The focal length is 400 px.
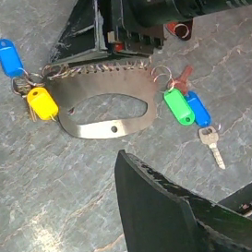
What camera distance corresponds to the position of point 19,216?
1.241ft

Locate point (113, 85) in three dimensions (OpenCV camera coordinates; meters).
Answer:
(-0.017, -0.047, 0.473)

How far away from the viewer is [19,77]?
0.424 m

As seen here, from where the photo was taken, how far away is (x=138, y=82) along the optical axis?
490 mm

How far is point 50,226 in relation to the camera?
0.389 metres

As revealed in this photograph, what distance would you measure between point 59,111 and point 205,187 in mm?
187

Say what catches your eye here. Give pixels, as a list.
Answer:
- keyring (103, 90)

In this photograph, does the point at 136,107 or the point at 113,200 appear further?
the point at 136,107

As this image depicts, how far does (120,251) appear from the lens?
41.5cm

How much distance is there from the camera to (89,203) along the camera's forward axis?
416 millimetres

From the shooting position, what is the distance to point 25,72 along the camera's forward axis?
42.8 centimetres

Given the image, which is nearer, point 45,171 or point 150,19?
point 150,19

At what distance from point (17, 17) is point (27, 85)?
8.7cm

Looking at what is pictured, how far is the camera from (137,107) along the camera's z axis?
18.91 inches

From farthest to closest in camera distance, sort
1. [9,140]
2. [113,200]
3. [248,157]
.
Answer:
[248,157]
[113,200]
[9,140]

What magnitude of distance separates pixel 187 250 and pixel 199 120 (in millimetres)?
426

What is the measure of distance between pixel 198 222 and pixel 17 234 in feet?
1.036

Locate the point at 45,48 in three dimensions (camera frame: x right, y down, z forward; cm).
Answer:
(-9.3, -9.0, 45.1)
